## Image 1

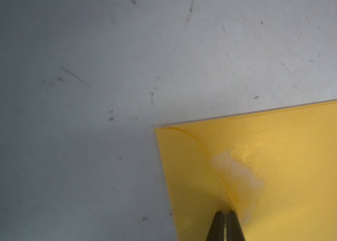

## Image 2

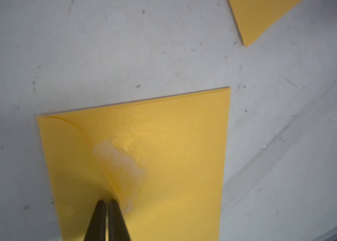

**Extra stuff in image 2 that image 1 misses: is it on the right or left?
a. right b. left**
a

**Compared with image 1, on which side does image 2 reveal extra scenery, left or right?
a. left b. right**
b

